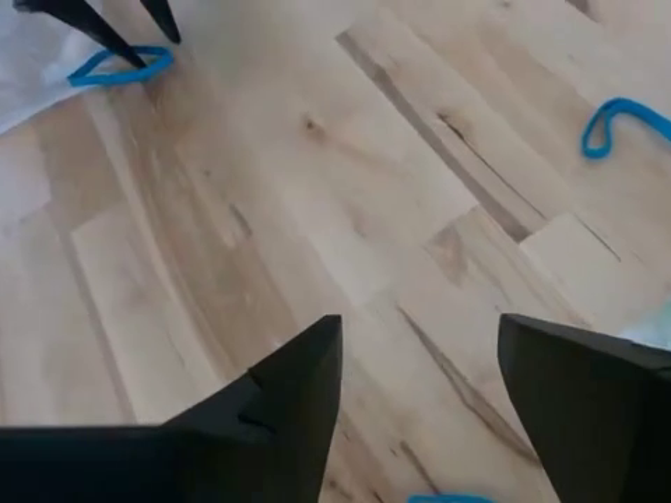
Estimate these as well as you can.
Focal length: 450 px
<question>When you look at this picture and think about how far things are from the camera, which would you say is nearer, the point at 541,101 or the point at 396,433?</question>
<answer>the point at 396,433</answer>
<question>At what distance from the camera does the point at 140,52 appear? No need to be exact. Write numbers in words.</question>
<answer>thirty-six centimetres</answer>
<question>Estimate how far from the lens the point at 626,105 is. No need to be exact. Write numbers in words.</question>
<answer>twenty-four centimetres</answer>
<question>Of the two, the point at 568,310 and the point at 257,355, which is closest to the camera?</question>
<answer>the point at 568,310</answer>
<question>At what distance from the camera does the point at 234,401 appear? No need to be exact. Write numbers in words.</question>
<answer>six centimetres</answer>
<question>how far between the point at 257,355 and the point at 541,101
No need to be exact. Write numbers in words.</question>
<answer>twenty-two centimetres</answer>
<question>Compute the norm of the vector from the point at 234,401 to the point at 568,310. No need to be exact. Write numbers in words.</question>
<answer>nineteen centimetres</answer>
